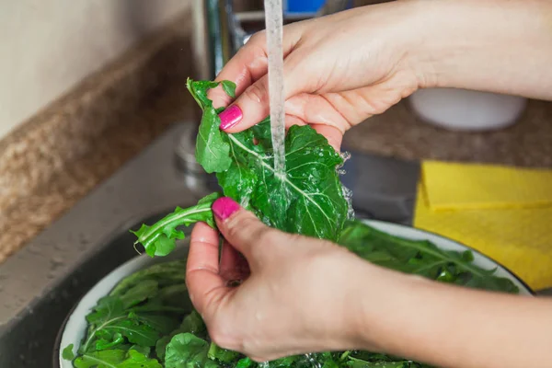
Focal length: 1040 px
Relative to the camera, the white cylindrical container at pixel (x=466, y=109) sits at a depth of 1059 millimeters.
